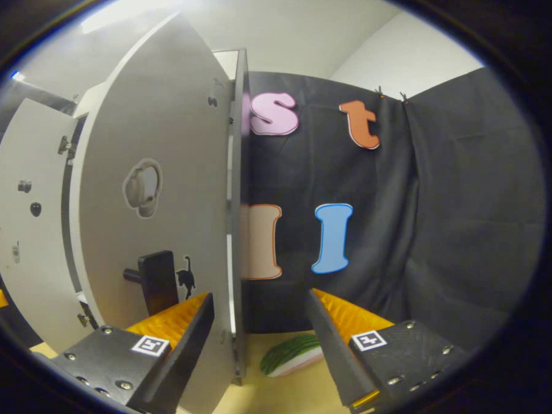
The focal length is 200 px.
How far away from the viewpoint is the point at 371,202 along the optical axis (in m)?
0.734

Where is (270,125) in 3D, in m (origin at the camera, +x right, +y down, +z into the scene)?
(-0.014, -0.342, 0.671)

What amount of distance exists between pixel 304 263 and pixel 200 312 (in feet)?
2.080

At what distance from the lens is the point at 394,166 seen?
0.748 meters

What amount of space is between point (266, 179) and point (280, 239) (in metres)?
0.246

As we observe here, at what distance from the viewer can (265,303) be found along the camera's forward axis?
0.681 meters

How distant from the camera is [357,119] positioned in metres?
0.734

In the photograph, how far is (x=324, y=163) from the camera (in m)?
0.706

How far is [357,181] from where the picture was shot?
0.725m

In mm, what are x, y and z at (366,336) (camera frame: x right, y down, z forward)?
(46, 70, 68)

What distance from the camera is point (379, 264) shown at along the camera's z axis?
738 millimetres

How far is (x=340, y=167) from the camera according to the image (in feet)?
2.346

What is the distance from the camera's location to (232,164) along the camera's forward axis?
31.0 cm

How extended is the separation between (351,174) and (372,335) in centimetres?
73.3

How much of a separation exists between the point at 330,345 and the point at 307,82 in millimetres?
973

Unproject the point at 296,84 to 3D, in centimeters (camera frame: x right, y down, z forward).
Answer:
(10.5, -61.3, 70.4)

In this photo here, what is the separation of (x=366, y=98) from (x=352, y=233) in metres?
0.741

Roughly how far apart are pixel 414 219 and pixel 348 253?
387 millimetres
